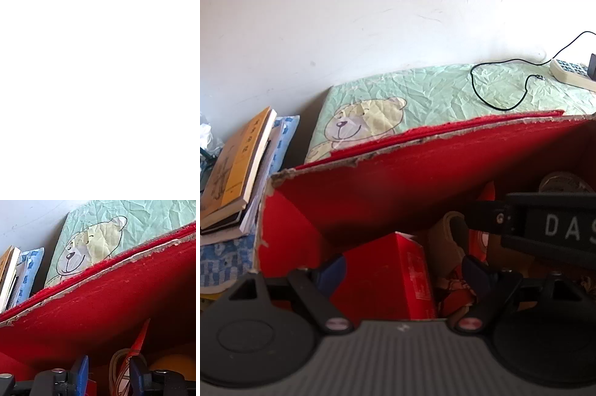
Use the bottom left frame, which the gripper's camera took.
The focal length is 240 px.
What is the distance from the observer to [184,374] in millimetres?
165

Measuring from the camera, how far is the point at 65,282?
0.583 ft

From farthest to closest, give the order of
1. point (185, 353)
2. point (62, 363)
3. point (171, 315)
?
point (62, 363)
point (185, 353)
point (171, 315)

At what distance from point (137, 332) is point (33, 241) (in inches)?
22.14

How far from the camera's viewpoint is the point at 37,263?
586 mm

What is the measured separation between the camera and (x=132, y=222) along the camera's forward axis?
1.351 feet

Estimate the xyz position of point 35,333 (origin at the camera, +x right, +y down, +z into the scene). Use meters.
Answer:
(-0.058, 0.033, 0.221)

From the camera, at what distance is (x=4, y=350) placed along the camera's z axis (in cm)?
25.3

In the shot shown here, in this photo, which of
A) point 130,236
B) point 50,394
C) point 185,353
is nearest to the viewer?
point 50,394

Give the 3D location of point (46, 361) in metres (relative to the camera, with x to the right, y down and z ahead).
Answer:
(-0.061, 0.073, 0.272)

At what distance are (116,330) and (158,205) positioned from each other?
0.281m

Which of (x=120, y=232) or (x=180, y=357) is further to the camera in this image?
(x=120, y=232)

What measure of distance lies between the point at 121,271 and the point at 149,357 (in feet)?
0.418

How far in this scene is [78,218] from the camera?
1.788ft

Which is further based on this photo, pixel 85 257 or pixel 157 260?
pixel 85 257

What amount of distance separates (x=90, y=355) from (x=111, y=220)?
29.1 centimetres

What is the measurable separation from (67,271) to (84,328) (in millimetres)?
244

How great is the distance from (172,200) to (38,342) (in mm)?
322

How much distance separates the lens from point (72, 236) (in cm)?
50.8

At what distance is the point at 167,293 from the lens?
0.173 m

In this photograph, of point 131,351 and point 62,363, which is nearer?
point 131,351

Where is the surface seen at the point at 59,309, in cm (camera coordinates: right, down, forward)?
(-3.1, 0.9, 19.0)

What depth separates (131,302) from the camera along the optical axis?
0.182m
